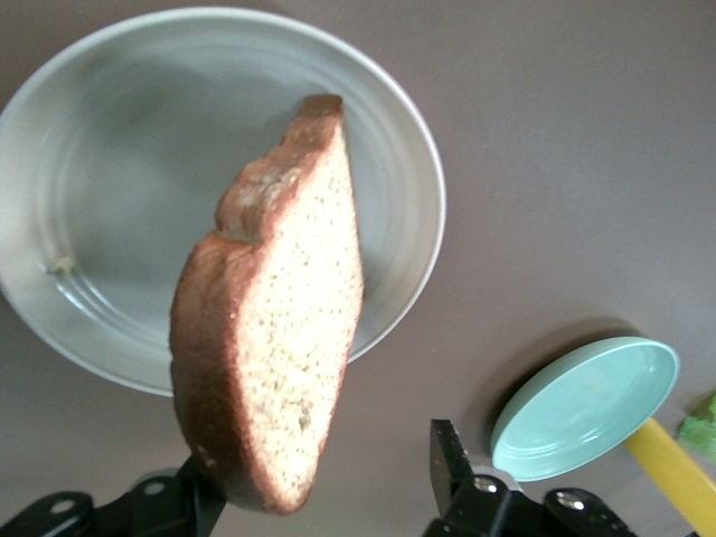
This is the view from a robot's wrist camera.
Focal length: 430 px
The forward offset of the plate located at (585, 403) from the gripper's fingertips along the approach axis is 26.8 cm.
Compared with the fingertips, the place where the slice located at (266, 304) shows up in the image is higher.
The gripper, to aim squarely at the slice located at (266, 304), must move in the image up.
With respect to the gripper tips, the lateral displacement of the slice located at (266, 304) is 1.3 cm to the left.
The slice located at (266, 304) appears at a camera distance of 10.5 cm.
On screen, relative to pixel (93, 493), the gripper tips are higher.
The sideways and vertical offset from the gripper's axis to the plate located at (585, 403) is 23.8 cm to the right and 9.4 cm down.
